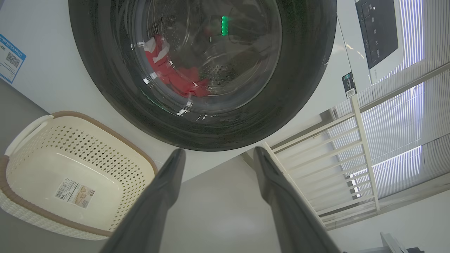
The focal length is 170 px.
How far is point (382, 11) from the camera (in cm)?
32.4
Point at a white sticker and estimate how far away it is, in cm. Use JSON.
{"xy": [74, 192], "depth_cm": 43.0}
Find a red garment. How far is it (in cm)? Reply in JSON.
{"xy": [183, 79], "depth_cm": 45.7}
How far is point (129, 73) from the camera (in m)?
0.368
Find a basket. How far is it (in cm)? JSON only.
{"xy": [77, 173], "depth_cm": 45.7}
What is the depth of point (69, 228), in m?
0.307
